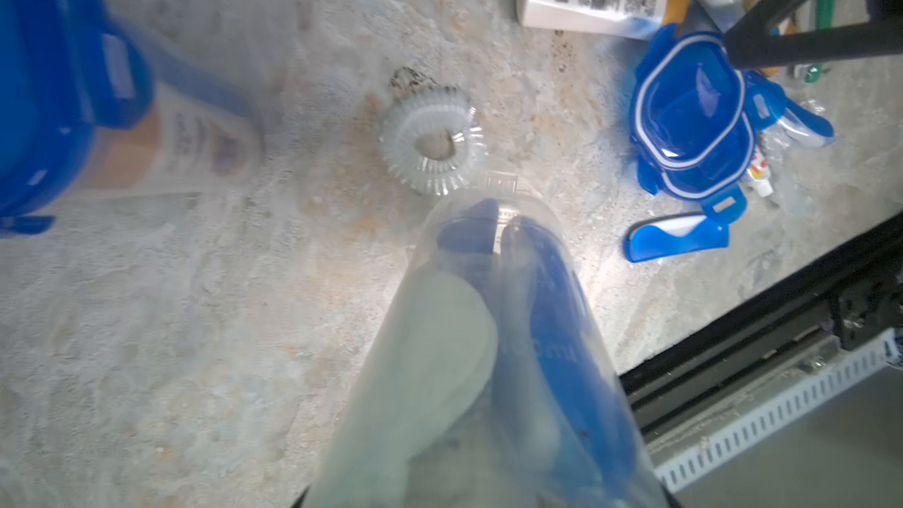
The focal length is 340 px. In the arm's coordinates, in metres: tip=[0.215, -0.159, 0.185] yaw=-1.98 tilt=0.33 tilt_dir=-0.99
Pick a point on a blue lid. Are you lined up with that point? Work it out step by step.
Blue lid: at (75, 78)
Where the gripper would land: (435, 284)
Gap right in the image ~ -0.103 m
Gap up in the image ~ 0.097 m
Image right, in the arm's axes = (cos(yaw), sin(yaw)) = (cos(-1.98), sin(-1.98)) = (-0.398, -0.917)
Image up, in the arm's axes = (-sin(yaw), cos(yaw)) = (0.917, -0.398)
Move = gap right * image right + gap up * image up = -0.103 * (-0.398, -0.917) + 0.097 * (0.917, -0.398) = (0.130, 0.056) m
Goal = tip + move = (0.215, -0.159) + (0.130, 0.056) = (0.345, -0.103) m
Distance to move = sqrt(0.130**2 + 0.056**2) = 0.142 m
Lined up (within 0.02 m)? 0.142 >= 0.02, so no
